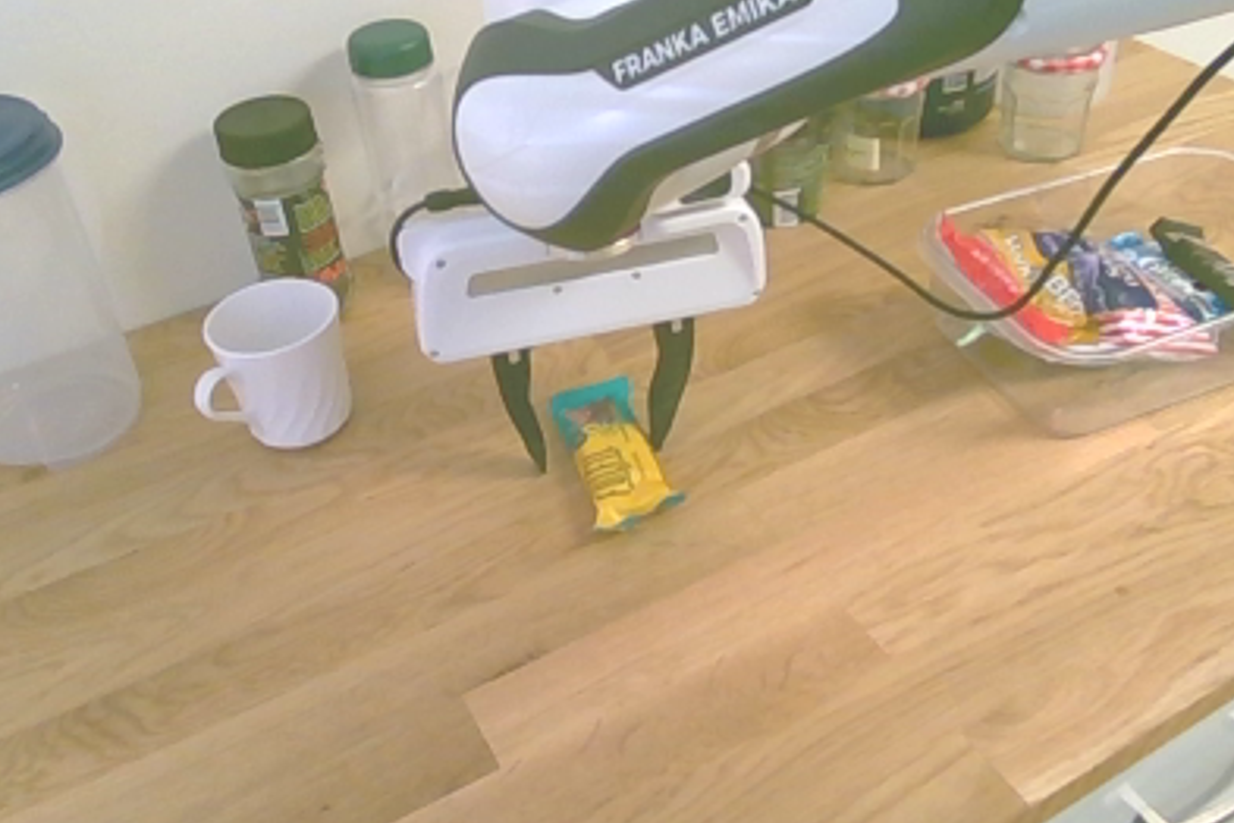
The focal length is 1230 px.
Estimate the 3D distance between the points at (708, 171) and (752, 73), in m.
0.108
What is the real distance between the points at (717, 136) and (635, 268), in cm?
25.1
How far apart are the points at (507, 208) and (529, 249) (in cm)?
15.5
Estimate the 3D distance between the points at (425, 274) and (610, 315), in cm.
10.8
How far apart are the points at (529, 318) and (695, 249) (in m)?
0.100
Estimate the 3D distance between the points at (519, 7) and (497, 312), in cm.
17.2
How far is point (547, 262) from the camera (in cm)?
66.7
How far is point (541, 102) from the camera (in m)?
0.467
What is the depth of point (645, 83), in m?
0.439
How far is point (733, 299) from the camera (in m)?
0.709
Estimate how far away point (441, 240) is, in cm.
64.4
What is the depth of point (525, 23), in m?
0.476
